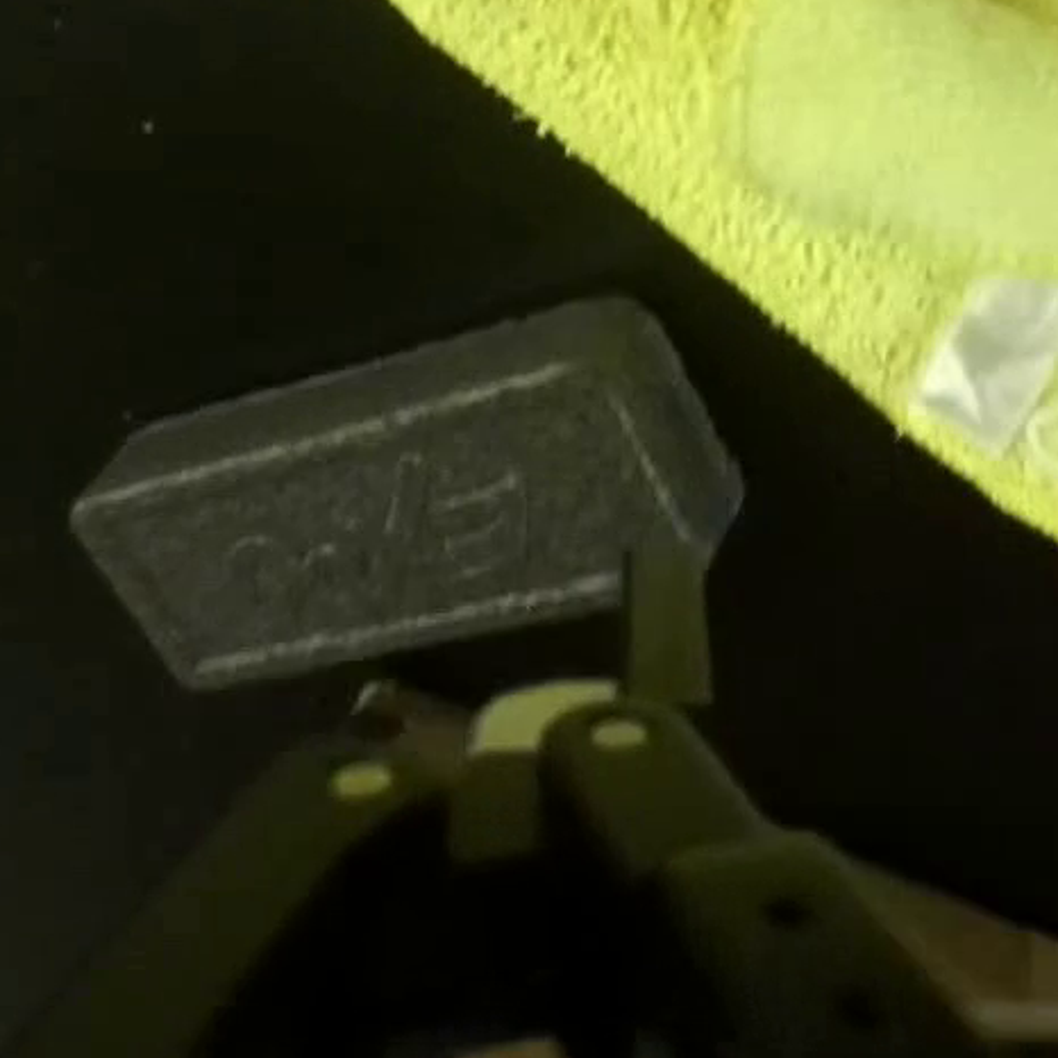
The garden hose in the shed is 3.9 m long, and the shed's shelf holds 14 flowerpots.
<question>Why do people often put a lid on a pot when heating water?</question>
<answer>A lid keeps the heat in, so the water boils sooner.</answer>
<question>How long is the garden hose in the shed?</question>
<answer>The garden hose is 3.9 m long.</answer>
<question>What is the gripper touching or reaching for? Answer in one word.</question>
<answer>Block</answer>
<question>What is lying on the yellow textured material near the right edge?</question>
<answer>A small, shiny, whitish piece is lying on the yellow textured material.</answer>
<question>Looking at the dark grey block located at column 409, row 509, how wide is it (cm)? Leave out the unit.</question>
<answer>6</answer>
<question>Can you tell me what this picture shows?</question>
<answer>A gripper is at a dark grey block with raised markings on a black surface, with a bright yellow textured material in the upper right.</answer>
